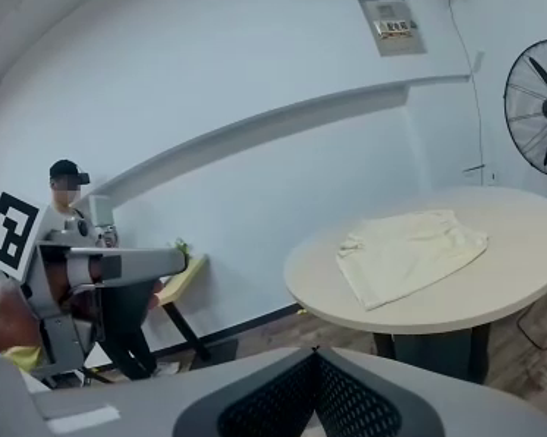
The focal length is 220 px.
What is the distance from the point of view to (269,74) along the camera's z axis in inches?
50.90

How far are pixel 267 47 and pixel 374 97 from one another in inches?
32.52

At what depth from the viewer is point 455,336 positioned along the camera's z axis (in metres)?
0.81

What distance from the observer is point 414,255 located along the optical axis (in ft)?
1.56

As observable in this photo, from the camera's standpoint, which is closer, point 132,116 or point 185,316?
point 132,116

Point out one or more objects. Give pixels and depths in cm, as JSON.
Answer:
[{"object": "table", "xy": [494, 299], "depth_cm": 23.3}, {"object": "pants", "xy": [414, 252], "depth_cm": 48.6}]

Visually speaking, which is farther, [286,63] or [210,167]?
[210,167]

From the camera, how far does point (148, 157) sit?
1385 millimetres

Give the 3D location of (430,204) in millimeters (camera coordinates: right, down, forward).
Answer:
(659, -72, 790)

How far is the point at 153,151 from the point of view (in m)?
1.38

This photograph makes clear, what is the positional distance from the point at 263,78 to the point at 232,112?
0.29 metres

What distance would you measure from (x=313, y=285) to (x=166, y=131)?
1.33m

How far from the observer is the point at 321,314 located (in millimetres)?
452

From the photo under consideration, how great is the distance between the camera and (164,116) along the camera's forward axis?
1343 mm

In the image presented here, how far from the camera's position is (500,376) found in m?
0.49

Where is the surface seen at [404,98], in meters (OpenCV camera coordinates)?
(0.962, -0.958, 1.422)

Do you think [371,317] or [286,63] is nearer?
[371,317]

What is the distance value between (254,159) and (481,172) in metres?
1.87
